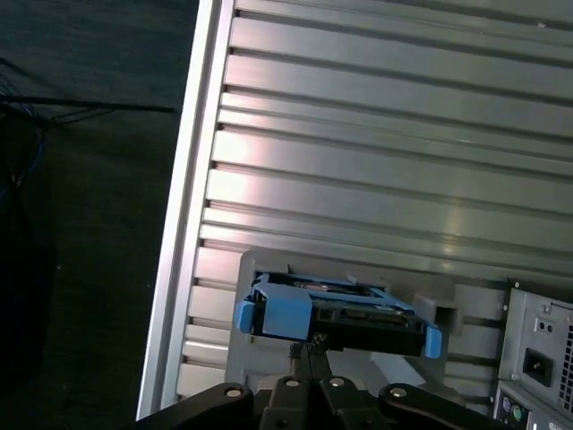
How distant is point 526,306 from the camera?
344 millimetres

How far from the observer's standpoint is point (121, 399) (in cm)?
114.5

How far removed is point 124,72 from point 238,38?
101.8 cm

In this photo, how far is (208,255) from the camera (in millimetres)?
359

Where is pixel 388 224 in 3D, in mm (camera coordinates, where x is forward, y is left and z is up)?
(361, -105, -5)

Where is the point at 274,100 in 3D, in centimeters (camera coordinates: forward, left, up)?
(36.2, 1.1, 12.2)

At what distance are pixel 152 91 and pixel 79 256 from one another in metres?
0.60

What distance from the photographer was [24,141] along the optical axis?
1105 millimetres

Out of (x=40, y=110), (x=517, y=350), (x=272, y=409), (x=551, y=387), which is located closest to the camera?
(x=272, y=409)

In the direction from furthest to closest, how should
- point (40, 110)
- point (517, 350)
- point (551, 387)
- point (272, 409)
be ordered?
point (40, 110), point (517, 350), point (551, 387), point (272, 409)

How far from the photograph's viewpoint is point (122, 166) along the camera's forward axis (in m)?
1.17

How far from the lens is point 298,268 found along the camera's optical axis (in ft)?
1.16

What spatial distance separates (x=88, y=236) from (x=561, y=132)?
1235mm

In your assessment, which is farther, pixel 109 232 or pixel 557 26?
pixel 109 232

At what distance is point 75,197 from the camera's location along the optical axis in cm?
116.3

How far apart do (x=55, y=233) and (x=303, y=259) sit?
111.9 cm

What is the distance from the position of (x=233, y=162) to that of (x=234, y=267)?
0.348 feet

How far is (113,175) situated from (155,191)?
0.499ft

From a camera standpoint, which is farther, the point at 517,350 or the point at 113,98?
the point at 113,98

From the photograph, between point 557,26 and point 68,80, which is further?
point 68,80

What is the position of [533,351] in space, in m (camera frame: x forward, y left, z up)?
(0.326, -0.230, -0.122)

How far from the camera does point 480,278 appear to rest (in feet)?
1.19

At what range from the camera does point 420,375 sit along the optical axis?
9.54 inches
